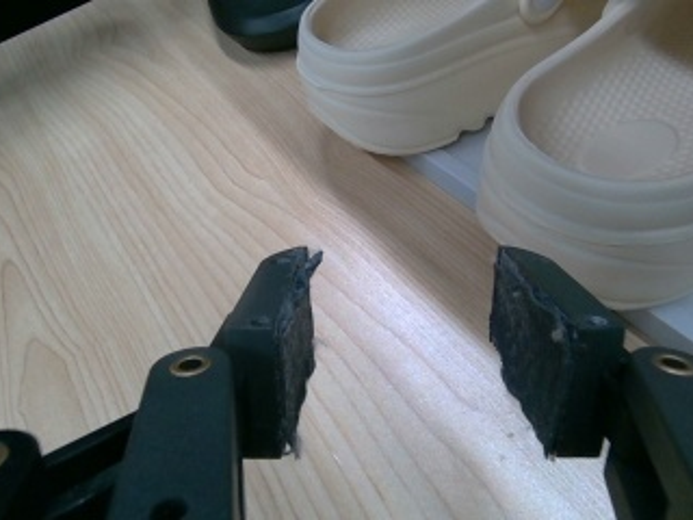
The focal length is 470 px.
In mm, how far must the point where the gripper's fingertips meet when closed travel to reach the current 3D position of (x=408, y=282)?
84

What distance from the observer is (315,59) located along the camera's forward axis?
0.637ft

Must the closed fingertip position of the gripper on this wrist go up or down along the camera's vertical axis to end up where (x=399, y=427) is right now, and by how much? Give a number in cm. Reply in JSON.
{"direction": "down", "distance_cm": 5.0}

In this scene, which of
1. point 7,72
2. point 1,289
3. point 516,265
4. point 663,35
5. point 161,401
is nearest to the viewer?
point 161,401

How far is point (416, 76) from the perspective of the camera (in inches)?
7.36

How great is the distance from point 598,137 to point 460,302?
3.08 inches

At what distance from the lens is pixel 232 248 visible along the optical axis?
0.223m

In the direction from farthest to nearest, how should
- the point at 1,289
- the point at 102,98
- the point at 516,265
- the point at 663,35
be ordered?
1. the point at 102,98
2. the point at 1,289
3. the point at 663,35
4. the point at 516,265

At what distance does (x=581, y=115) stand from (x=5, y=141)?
1.121ft

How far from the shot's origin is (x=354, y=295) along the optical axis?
0.196 m

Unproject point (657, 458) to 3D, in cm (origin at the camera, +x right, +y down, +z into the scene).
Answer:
(4.0, 2.6, 5.9)

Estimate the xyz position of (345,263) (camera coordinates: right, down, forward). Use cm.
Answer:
(0.0, 0.1, 20.6)

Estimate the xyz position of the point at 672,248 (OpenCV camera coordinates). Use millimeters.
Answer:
(93, -3, 129)

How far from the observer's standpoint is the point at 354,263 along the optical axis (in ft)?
0.673

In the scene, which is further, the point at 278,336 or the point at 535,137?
the point at 535,137

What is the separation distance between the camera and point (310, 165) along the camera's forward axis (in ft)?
0.806

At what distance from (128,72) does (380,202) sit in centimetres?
22.8

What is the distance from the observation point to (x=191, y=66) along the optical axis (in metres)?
0.324

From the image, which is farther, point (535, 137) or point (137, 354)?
point (137, 354)

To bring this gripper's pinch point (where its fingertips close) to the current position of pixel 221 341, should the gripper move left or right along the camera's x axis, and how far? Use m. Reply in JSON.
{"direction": "left", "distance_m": 0.033}

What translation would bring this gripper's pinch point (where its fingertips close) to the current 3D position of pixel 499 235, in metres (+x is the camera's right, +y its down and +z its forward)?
(0.040, -0.017, 0.051)

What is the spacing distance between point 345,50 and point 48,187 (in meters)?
0.200

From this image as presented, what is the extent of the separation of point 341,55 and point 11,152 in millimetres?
243

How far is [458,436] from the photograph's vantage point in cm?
15.6

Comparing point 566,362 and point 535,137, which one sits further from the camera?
point 535,137

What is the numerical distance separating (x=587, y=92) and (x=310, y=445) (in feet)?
0.532

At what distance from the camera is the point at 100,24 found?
389mm
